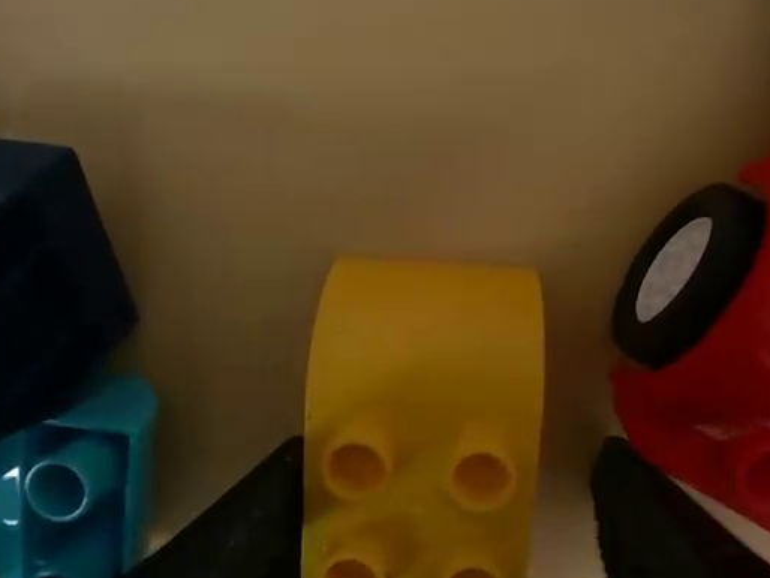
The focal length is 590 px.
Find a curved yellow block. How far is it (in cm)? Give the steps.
Position in the image: (426, 360)
Edge pixels: (304, 434), (539, 439)
Size in the image = √((539 − 304)² + (439 − 434)²) = 235 px
Physical size ≈ 3.1 cm
Depth = focal length × physical size / size in the image = 590 × 3.1 / 235 = 7.8 cm
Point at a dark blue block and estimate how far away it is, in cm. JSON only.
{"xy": [26, 283], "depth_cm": 7.4}
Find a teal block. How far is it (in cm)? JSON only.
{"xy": [86, 479], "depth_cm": 8.0}
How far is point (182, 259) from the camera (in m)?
0.098
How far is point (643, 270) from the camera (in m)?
0.089
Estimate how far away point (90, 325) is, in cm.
8.7
